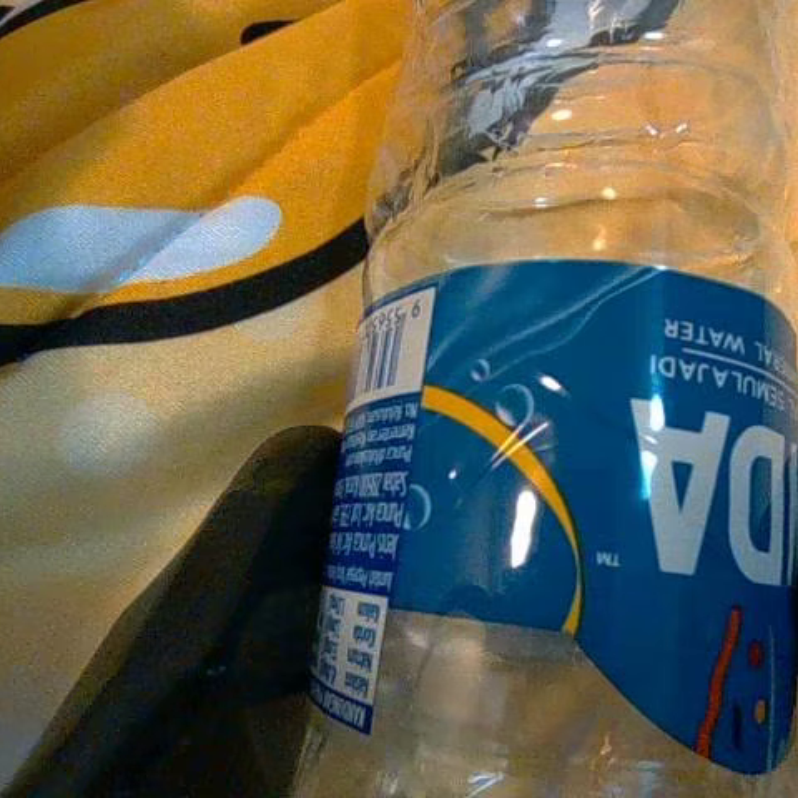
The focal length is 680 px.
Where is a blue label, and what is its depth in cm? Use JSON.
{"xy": [604, 469], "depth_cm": 6.5}
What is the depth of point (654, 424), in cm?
6.6
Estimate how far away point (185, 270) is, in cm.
10.4
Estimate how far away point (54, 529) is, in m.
0.093
